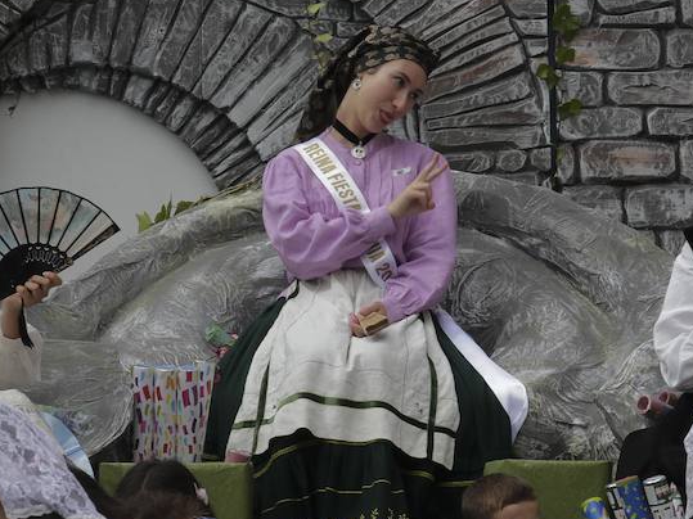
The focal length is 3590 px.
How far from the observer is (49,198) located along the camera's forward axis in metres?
10.4

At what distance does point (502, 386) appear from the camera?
11.2 m

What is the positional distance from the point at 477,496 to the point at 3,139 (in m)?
4.22

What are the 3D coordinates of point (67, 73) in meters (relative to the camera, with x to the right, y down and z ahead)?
(-1.02, -0.68, 13.19)

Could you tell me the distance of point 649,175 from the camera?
12987 mm

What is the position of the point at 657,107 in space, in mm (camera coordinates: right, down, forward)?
(1128, -552, 13012)

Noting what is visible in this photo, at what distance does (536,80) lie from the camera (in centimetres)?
1303

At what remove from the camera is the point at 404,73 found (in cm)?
1132

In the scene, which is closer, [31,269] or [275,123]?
[31,269]

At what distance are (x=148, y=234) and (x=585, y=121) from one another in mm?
1809

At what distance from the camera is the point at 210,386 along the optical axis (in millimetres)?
11365

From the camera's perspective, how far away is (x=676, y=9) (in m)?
13.1

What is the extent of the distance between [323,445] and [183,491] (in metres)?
1.80

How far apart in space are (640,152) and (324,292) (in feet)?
7.18

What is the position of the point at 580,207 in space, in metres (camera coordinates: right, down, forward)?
(0.79, -0.18, 12.15)

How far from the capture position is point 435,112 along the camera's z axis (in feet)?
42.9

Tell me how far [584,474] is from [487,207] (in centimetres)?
141

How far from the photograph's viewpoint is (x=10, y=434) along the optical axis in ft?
24.8

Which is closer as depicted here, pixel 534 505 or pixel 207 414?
pixel 534 505

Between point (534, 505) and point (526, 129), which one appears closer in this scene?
point (534, 505)

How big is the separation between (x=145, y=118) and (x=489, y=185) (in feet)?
5.33
